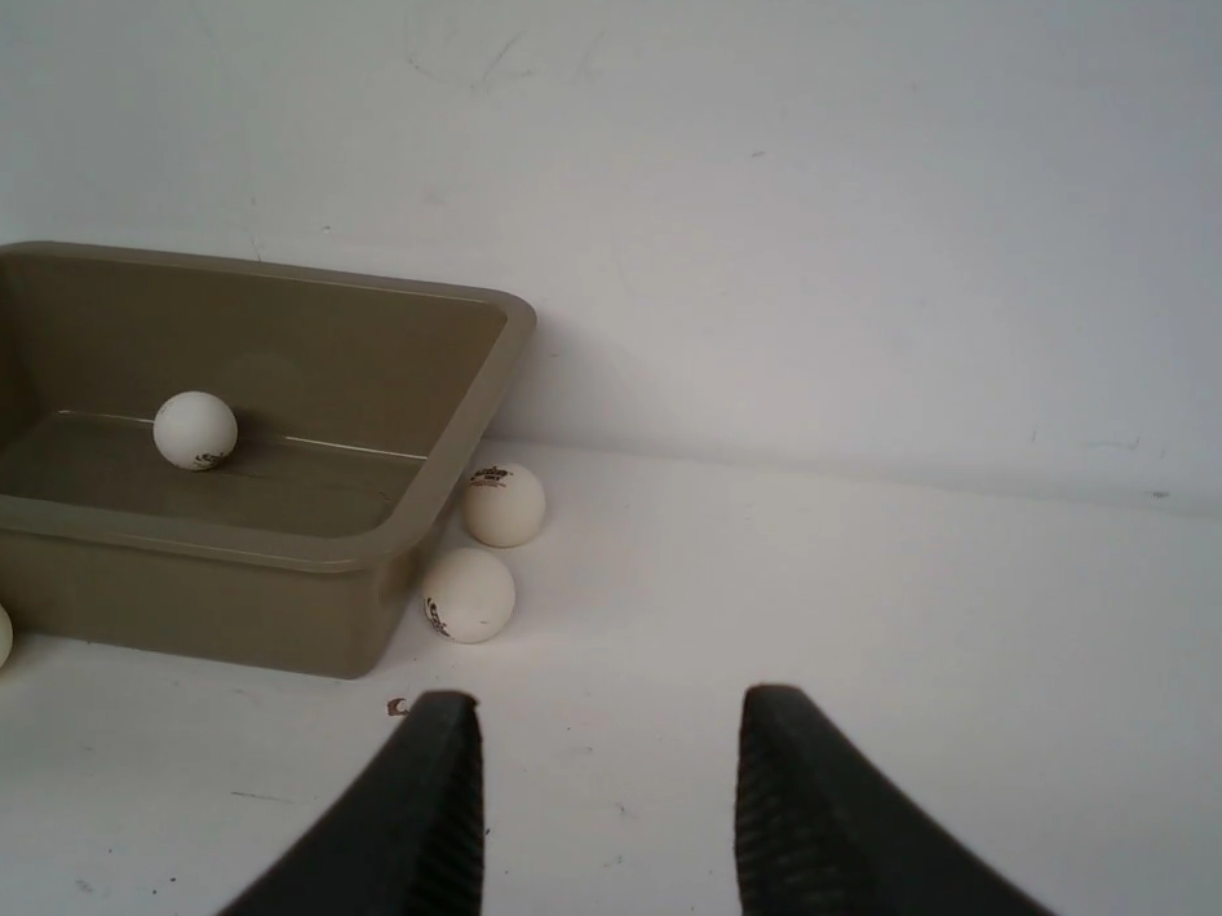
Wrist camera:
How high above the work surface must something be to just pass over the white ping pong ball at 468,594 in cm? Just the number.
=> 3.8
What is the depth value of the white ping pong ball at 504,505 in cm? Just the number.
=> 55.3
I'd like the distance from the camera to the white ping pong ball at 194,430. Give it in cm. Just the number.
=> 59.6
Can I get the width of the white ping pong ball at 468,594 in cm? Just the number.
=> 3.9
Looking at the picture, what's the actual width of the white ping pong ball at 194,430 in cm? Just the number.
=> 4.1
